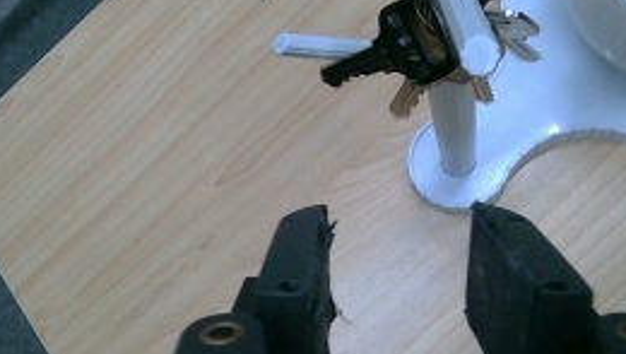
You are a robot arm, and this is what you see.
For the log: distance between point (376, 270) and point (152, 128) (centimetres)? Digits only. 18.7
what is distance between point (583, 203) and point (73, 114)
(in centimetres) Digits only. 35.1
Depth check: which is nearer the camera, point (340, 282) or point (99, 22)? point (340, 282)
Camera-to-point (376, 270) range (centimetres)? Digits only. 30.4
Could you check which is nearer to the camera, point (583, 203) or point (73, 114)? point (583, 203)
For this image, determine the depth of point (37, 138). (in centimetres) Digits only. 39.9
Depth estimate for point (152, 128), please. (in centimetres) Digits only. 37.4
